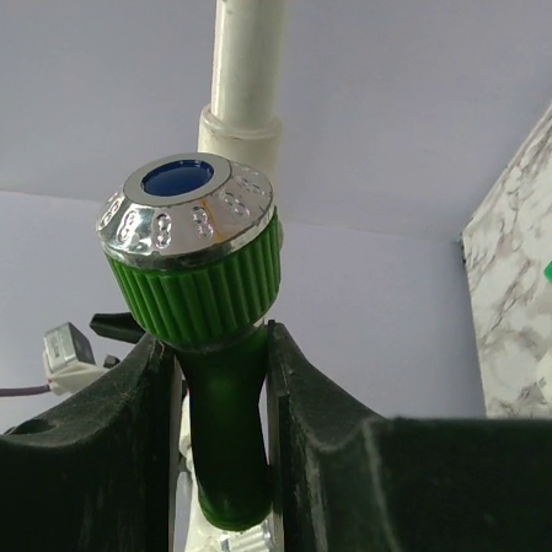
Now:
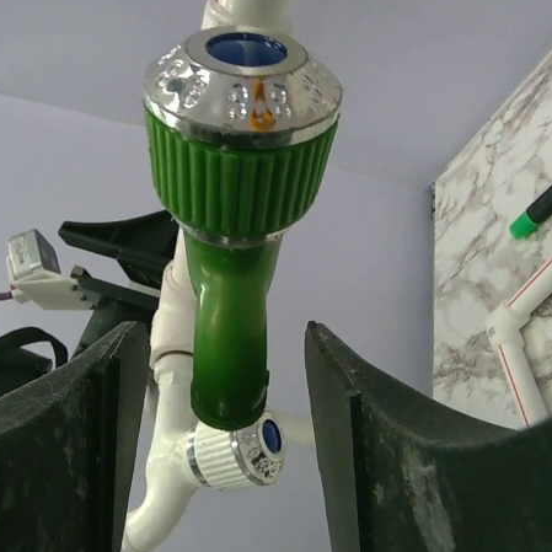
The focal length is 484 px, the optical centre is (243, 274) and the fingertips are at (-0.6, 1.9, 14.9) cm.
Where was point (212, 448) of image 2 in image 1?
[245, 540]
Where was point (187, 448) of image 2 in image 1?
[221, 541]
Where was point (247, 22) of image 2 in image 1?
[238, 127]
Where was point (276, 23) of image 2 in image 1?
[266, 124]
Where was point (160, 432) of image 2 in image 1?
[195, 522]
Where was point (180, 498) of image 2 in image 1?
out of view
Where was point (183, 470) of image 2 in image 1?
out of view
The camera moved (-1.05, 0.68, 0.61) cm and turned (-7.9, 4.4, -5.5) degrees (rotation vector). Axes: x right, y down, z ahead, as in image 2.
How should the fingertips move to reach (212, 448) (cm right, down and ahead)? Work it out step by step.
Same point in image 1: (245, 540)
Lens distortion: small
With the camera's turn undone = (245, 540) rotated by (7.9, -4.4, 5.5) degrees = (188, 457)
Disparity in x = 188 - 212 = -24 px
Pixels from centre = 188 - 243 = -55 px
Depth = (focal length * move right - pixels from centre * move ahead) / disparity = (484 * (-1.05) - (-55) * 0.61) / (-24) = (-508.2 - (-33.55)) / (-24) = -474.65 / (-24) = 19.8 cm
Right of the camera = (x - centre x) * depth / focal length = (212 - 243) * 19.8 / 484 = -1.3 cm
Down from the camera = (y - centre y) * depth / focal length = (448 - 274) * 19.8 / 484 = 7.1 cm
Offset = (right, down, depth) - fingertips = (-1.3, 7.1, 19.8) - (-0.6, 1.9, 14.9) = (-0.7, 5.2, 4.9) cm
Between the fingers? no
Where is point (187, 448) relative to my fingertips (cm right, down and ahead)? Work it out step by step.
Same point in image 1: (221, 541)
Lens distortion: small
With the camera's turn undone = (221, 541) rotated by (7.9, -4.4, 5.5) degrees = (165, 457)
Disparity in x = 165 - 187 = -22 px
Pixels from centre = 165 - 243 = -78 px
Depth = (focal length * move right - pixels from centre * move ahead) / disparity = (484 * (-1.05) - (-78) * 0.61) / (-22) = (-508.2 - (-47.58)) / (-22) = -460.62 / (-22) = 20.9 cm
Right of the camera = (x - centre x) * depth / focal length = (187 - 243) * 20.9 / 484 = -2.4 cm
Down from the camera = (y - centre y) * depth / focal length = (448 - 274) * 20.9 / 484 = 7.5 cm
Offset = (right, down, depth) - fingertips = (-2.4, 7.5, 20.9) - (-0.6, 1.9, 14.9) = (-1.8, 5.6, 6.0) cm
Between the fingers? no
